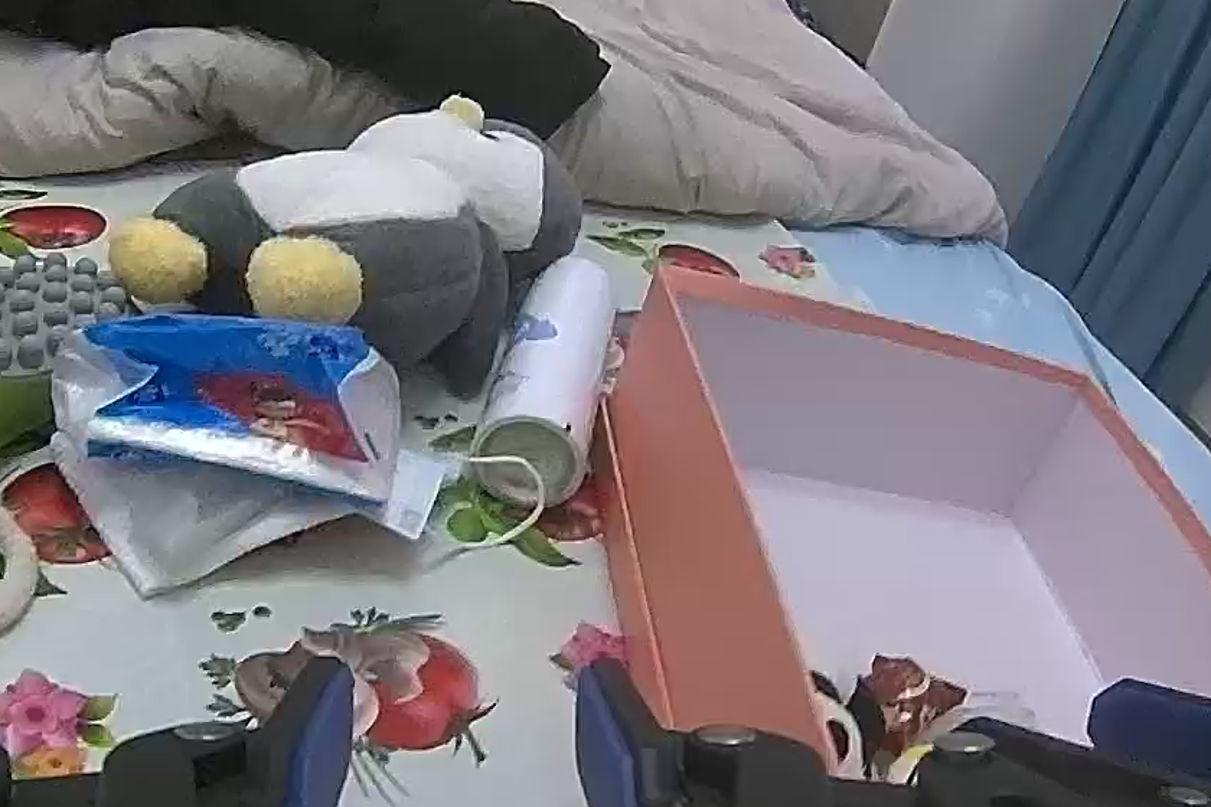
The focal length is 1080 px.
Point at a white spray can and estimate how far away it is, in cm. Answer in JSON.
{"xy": [557, 381], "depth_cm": 56.6}
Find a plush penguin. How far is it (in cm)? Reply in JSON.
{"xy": [384, 237], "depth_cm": 53.5}
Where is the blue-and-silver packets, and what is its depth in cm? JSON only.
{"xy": [240, 409], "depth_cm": 47.9}
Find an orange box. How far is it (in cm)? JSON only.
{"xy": [665, 467], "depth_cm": 49.4}
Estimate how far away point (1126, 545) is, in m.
0.543
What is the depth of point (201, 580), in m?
0.465
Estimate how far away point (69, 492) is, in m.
0.486
